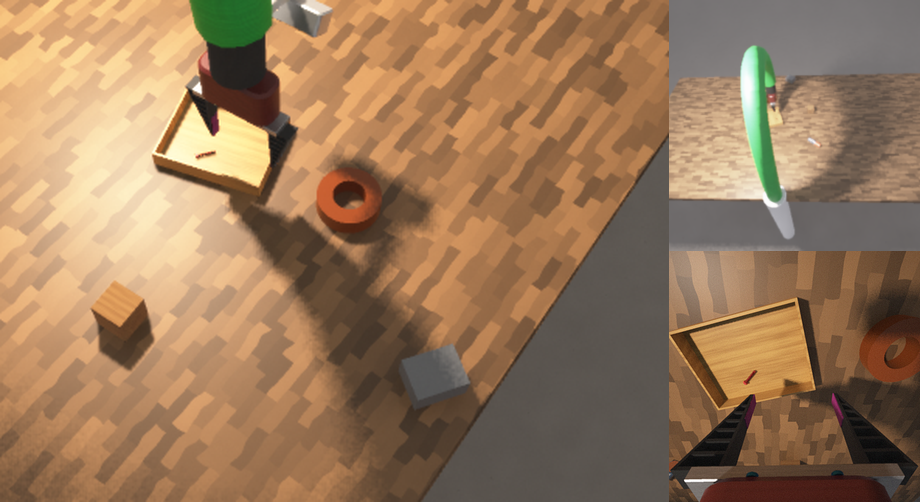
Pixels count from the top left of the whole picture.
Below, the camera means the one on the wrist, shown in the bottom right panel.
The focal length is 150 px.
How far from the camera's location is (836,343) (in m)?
0.150

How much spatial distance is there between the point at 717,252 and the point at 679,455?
0.911 ft

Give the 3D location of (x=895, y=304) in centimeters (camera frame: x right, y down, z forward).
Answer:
(9.1, -6.5, 13.4)

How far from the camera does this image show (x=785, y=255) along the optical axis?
11.3 cm

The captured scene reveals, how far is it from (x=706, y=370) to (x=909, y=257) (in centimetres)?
20.8

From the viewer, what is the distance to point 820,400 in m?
0.187

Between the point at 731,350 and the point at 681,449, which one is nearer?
the point at 731,350

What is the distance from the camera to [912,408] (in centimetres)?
19.9

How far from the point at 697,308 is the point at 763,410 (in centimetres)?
12.9

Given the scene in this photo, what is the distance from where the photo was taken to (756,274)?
11.9cm

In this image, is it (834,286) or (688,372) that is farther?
(688,372)

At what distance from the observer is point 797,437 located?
22.1cm

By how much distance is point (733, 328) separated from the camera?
13.6 centimetres

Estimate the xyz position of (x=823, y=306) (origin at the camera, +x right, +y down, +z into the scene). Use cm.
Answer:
(2.6, -6.3, 13.2)

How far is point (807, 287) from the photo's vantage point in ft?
0.408

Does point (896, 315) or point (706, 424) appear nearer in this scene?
point (896, 315)

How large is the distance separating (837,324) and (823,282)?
0.124ft
